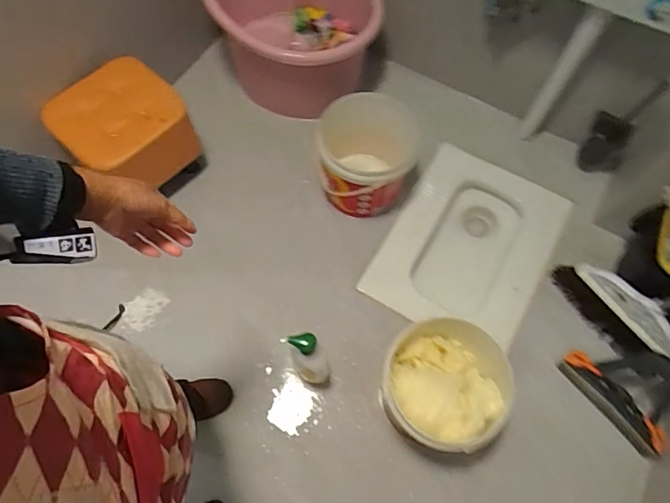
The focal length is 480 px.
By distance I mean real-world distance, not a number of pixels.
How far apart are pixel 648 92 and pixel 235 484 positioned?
4.519ft

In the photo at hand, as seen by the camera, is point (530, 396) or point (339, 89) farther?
point (339, 89)

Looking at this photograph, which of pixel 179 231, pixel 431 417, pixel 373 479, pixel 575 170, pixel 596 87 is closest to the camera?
pixel 179 231

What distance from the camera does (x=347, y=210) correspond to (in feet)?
4.423

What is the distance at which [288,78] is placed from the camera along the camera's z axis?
1.367 m

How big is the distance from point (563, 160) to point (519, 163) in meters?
0.132

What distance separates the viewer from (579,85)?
1.276 m

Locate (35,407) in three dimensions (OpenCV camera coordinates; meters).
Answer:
(-0.159, 0.083, 0.251)

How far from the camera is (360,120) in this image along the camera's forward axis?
1304 mm

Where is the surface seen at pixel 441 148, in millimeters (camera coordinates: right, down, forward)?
(330, -321, 1479)

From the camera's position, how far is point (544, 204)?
54.16 inches

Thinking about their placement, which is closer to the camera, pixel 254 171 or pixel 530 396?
pixel 530 396

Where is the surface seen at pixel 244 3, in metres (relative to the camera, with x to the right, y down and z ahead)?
(-0.279, -0.765, 1.465)

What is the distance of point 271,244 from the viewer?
4.514 ft

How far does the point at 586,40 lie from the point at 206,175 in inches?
42.99

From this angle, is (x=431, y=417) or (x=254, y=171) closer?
(x=431, y=417)

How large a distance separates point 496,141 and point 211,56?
99.0 centimetres

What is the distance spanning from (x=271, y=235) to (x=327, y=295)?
26.7 centimetres

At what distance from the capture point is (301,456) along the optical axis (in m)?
1.140

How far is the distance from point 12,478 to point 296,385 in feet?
3.260

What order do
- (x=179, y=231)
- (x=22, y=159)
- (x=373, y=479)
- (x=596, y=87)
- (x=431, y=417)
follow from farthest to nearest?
(x=596, y=87), (x=373, y=479), (x=431, y=417), (x=179, y=231), (x=22, y=159)

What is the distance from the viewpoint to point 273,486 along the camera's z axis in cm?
112.3

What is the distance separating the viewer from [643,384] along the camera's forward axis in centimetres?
111.8
